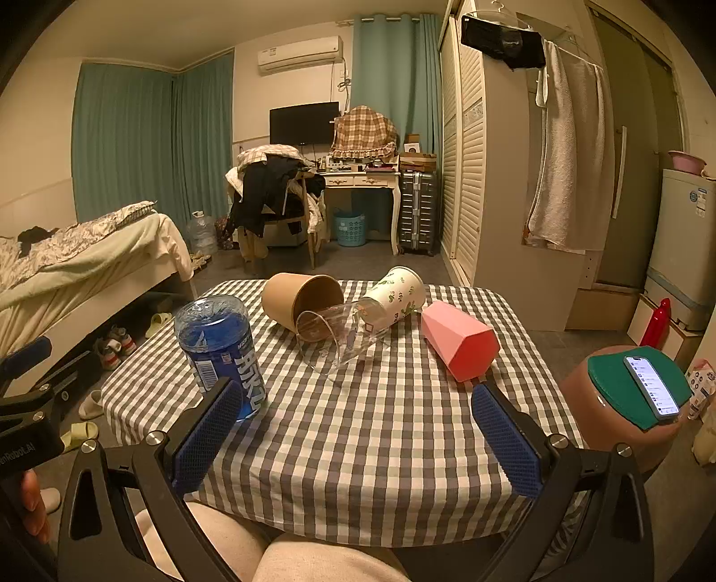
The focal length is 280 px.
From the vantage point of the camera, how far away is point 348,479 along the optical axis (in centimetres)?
18.5

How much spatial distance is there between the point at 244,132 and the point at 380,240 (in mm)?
2002

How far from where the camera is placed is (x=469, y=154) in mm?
1438

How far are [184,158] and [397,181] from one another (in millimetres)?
2826

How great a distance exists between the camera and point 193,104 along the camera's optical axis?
239.7cm

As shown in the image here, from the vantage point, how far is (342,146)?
225.3 centimetres

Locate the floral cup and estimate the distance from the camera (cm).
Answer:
(398, 296), 36.8 cm

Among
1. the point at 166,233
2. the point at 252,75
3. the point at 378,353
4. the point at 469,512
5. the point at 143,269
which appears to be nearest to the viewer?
the point at 469,512

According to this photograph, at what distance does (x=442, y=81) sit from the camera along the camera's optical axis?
1902mm

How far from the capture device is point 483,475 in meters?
0.177

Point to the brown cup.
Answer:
(302, 300)

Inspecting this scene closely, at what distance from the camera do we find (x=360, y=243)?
2584 millimetres

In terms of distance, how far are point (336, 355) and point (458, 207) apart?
1742 millimetres

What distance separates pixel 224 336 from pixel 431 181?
87.24 inches

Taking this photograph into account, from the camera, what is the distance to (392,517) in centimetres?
17.0

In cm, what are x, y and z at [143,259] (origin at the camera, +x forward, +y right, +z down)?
(111.4, -113.0, -21.7)

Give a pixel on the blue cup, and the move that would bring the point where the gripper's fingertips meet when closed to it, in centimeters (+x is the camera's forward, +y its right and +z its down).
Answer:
[219, 354], offset (7.4, -11.5, 0.7)

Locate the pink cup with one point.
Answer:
(459, 340)

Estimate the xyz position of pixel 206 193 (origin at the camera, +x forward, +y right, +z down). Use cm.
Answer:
(291.7, -192.7, -135.2)

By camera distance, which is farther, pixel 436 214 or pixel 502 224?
pixel 436 214

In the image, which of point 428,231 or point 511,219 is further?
point 428,231

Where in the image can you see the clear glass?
(340, 338)
